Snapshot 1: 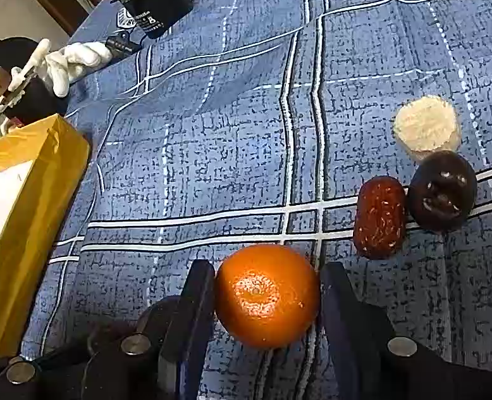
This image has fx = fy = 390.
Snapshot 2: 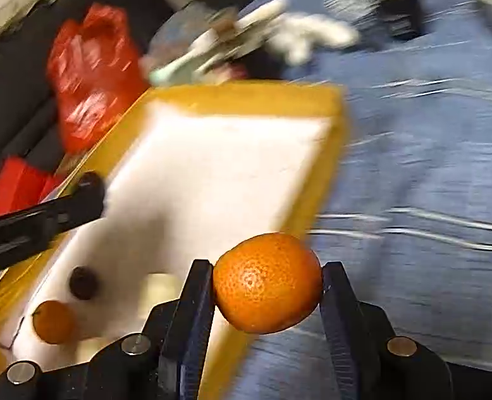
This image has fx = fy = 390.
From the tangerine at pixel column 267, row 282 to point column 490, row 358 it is 14.0 cm.
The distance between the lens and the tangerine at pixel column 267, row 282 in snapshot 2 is 11.4 cm.
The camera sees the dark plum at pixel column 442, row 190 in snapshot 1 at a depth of 11.9 cm.
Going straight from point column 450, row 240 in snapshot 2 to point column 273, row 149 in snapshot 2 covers 16.9 cm.
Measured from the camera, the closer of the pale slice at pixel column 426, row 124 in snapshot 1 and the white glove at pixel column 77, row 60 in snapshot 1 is the pale slice.
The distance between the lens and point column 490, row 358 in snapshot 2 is 15.9 cm.
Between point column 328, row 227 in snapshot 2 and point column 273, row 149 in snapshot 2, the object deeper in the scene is point column 273, row 149 in snapshot 2.
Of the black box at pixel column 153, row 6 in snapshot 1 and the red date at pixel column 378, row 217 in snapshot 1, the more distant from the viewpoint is the black box.
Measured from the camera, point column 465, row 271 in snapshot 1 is 11.6 cm away.
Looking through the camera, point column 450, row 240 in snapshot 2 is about 20.7 cm away.
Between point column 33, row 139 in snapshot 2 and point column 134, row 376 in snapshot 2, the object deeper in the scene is point column 33, row 139 in snapshot 2.
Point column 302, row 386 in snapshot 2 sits 19.4 cm from the camera.
